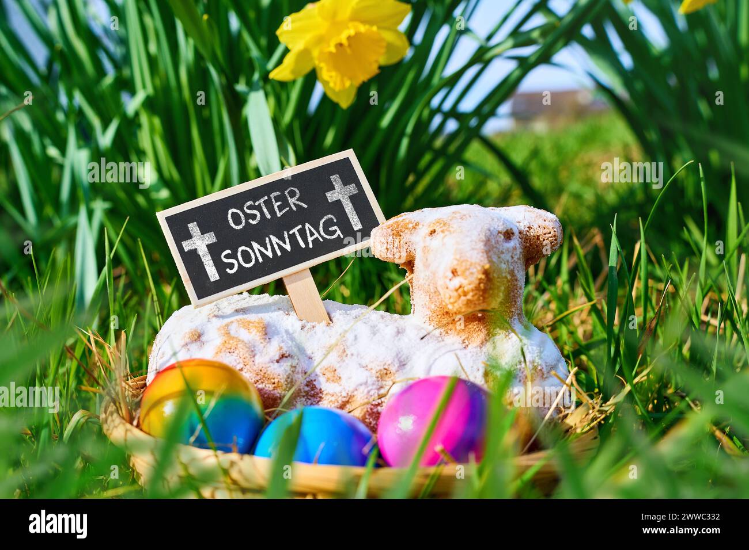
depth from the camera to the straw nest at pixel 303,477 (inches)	15.9
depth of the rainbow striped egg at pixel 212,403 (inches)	17.5
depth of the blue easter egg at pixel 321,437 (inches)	17.2
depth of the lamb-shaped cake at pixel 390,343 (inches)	19.0
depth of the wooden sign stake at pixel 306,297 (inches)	20.1
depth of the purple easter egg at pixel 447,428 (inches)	17.0
